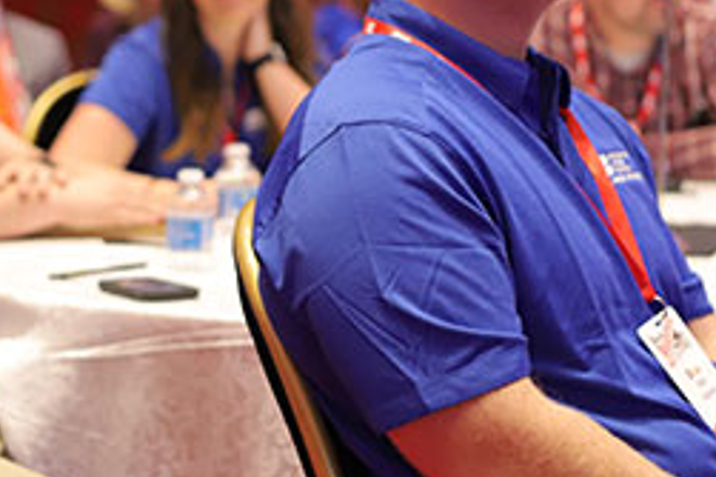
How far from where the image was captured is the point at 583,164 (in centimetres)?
166

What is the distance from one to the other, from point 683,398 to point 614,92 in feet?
6.60

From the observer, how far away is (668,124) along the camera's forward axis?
3.60 m

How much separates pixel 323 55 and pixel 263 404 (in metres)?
2.22

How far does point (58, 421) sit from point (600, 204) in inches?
35.7

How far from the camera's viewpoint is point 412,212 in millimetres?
1353

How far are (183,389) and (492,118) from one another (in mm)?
733

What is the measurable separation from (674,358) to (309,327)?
358 mm

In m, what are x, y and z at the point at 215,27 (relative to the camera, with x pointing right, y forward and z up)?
(-0.30, 3.54, 0.45)

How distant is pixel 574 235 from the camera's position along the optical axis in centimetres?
149

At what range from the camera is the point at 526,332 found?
1.46m

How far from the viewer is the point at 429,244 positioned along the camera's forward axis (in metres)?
1.35

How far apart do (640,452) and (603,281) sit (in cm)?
15

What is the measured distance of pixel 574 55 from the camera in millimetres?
3507

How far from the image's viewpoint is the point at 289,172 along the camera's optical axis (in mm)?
1494

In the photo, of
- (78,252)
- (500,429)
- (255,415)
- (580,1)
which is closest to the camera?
(500,429)

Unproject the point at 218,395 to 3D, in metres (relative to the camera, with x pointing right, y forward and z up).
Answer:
(-0.17, 2.08, -0.19)

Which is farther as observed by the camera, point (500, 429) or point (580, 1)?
point (580, 1)

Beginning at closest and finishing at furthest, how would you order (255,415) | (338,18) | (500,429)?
(500,429)
(255,415)
(338,18)

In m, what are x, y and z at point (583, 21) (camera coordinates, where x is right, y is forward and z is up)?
(0.47, 3.52, 0.45)

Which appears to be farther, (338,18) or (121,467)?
(338,18)

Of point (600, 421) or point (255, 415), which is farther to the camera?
point (255, 415)

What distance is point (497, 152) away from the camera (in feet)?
4.81
